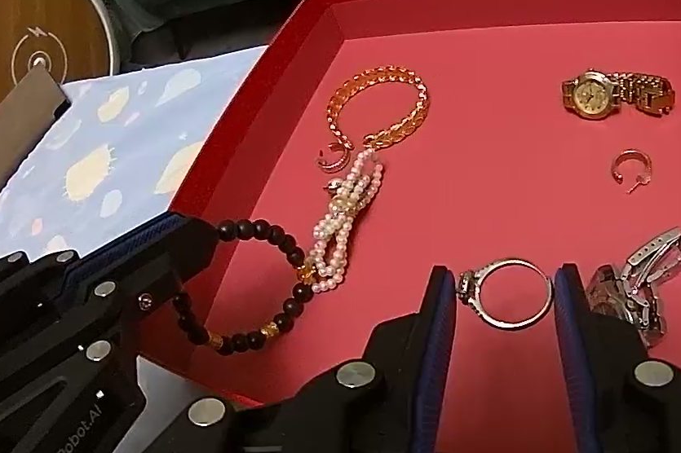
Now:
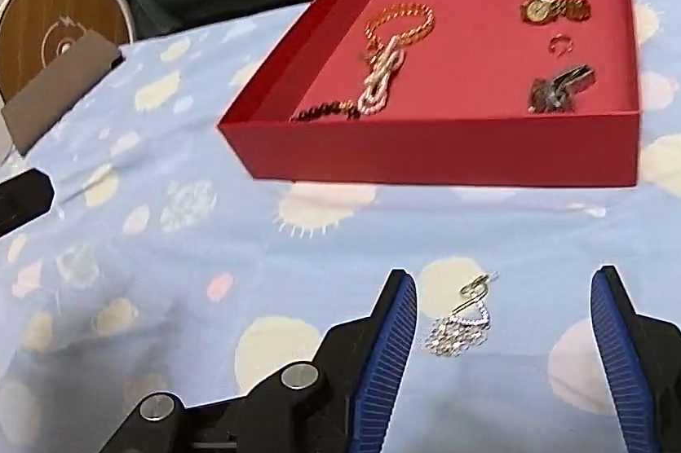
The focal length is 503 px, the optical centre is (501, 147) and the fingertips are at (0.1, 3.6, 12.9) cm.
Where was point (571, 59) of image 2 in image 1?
[649, 201]
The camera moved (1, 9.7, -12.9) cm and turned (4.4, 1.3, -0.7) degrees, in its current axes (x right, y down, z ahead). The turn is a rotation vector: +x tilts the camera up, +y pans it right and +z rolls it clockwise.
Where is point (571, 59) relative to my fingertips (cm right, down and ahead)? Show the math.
Same point in image 1: (649, 201)
Lens distortion: small
With the camera's turn undone = (649, 201) rotated by (-4.4, -1.3, 0.7) degrees = (637, 242)
Parallax in y = 242 − 59 = 183 px
Pixels from centre = 242 − 147 = 95 px
Depth = (focal length × move down − pixels from centre × move ahead) ÷ parallax = (503 × 9.7 − 95 × (-12.9)) ÷ 183 = (4879.1 − (-1225.5)) ÷ 183 = 6104.6 ÷ 183 = 33.4 cm
Right of the camera ≈ 4.7 cm
Down from the camera ≈ -6.0 cm
Offset = (right, down, depth) − fingertips = (4.7, -6.0, 33.4) − (0.1, 3.6, 12.9) = (4.6, -9.6, 20.5) cm
Between the fingers? no
